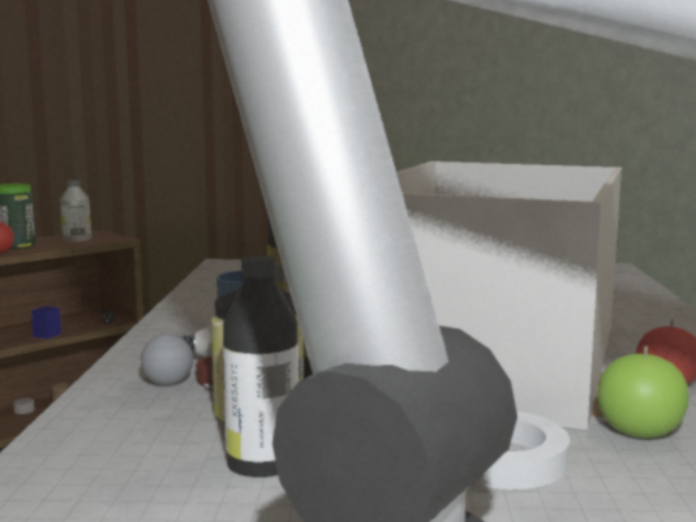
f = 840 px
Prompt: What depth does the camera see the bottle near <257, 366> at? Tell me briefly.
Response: Depth: 69.2 cm.

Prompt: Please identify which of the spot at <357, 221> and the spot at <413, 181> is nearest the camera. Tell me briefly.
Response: Going with the spot at <357, 221>.

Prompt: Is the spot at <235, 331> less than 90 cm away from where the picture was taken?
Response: yep

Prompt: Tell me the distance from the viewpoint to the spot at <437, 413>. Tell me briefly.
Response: About 46.7 cm.

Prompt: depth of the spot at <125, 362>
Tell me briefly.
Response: Estimated at 101.2 cm.

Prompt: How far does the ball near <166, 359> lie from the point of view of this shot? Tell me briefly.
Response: Roughly 90.5 cm from the viewpoint.

